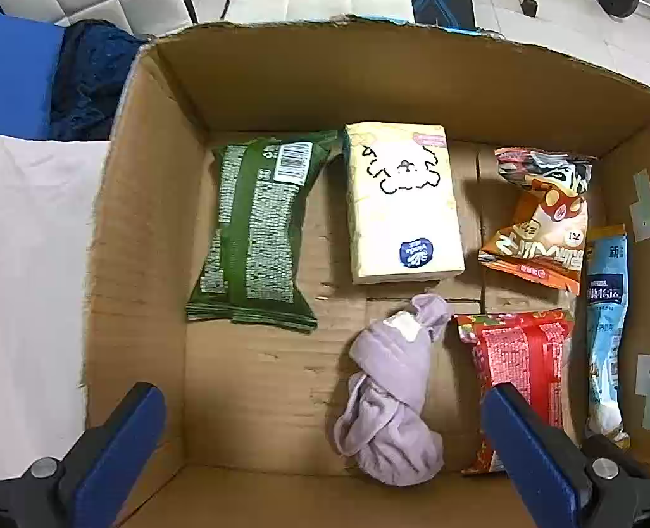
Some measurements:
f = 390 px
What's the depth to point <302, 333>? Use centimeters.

approx. 24.5 centimeters

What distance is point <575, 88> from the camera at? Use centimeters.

approx. 18.5 centimeters

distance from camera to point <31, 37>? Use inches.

approx. 18.7 inches

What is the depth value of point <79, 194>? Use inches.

approx. 10.4 inches

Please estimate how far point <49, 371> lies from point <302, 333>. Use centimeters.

approx. 20.4 centimeters

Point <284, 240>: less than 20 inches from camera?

yes

